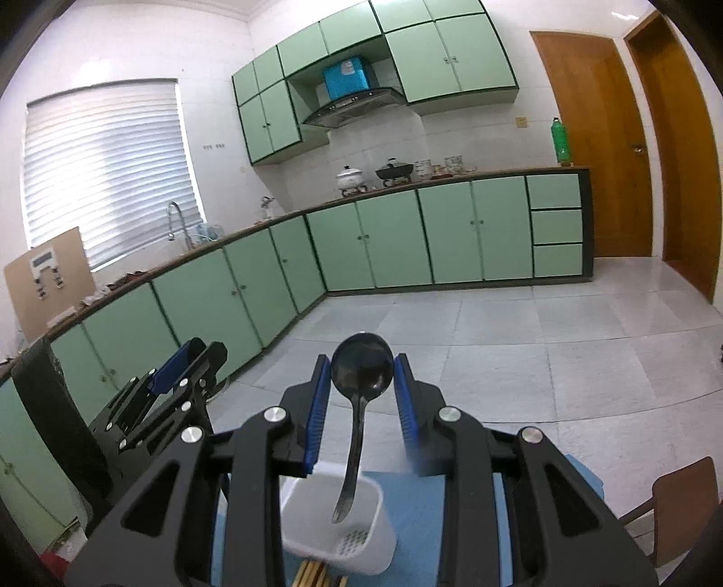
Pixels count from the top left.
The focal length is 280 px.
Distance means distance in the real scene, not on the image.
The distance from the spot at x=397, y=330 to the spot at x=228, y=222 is 162 cm.
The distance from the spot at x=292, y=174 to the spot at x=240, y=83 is 115 cm.
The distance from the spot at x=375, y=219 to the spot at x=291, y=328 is 99 cm.
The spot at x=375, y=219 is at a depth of 192 cm.
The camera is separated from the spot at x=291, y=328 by 197 cm.
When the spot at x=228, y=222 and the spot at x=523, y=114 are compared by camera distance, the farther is the spot at x=228, y=222.
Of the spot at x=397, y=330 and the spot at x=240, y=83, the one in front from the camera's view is the spot at x=397, y=330.
